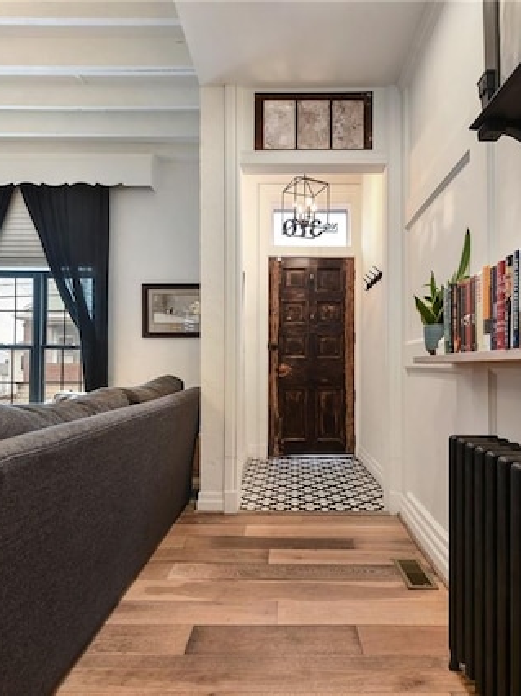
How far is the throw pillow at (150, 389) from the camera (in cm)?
298.8
